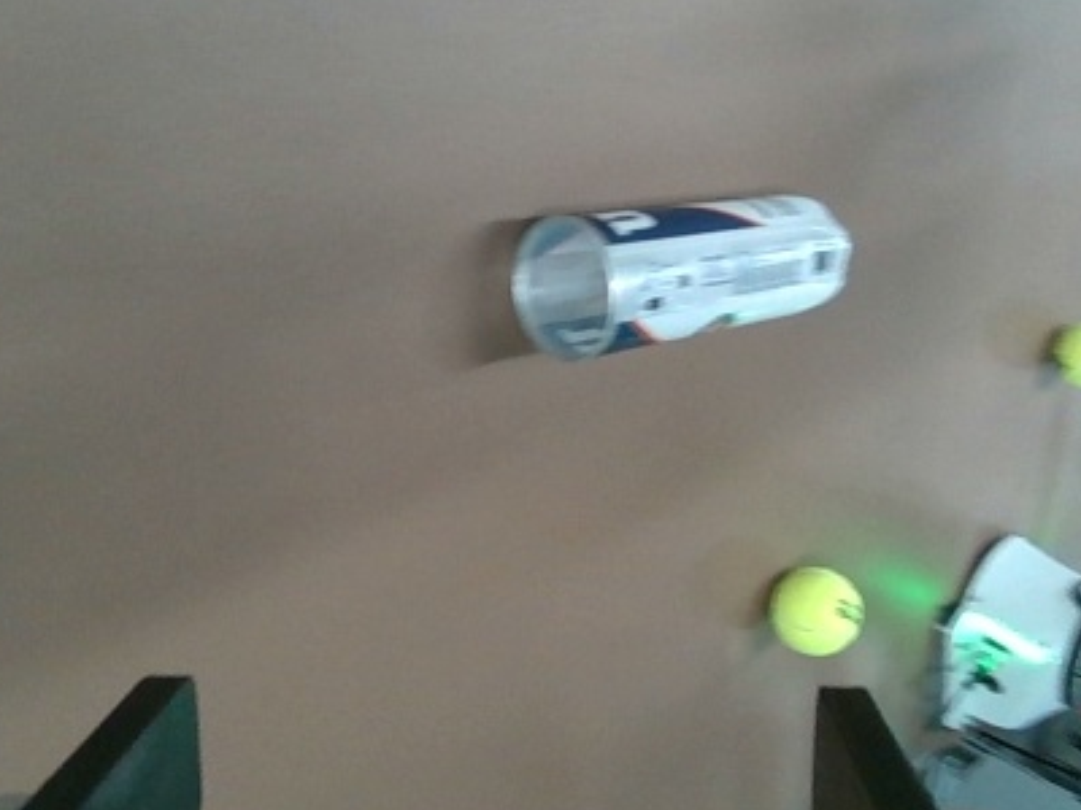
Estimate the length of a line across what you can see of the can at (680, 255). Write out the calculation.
True size ~ 7.0 cm
Edges: (676, 207), (689, 336)
Apparent size = sqrt((689 - 676)**2 + (336 - 207)**2) = 130 px
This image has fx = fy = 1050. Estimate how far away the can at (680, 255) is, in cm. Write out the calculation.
Distance from the camera = focal length * true size / apparent size = 1050 * 7.0 / 130 = 56.5 cm
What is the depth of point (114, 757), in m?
0.13
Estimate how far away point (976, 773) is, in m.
1.20
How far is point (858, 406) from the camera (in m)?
0.84
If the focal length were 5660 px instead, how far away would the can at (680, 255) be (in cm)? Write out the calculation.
Distance from the camera = focal length * true size / apparent size = 5660 * 7.0 / 130 = 304.8 cm
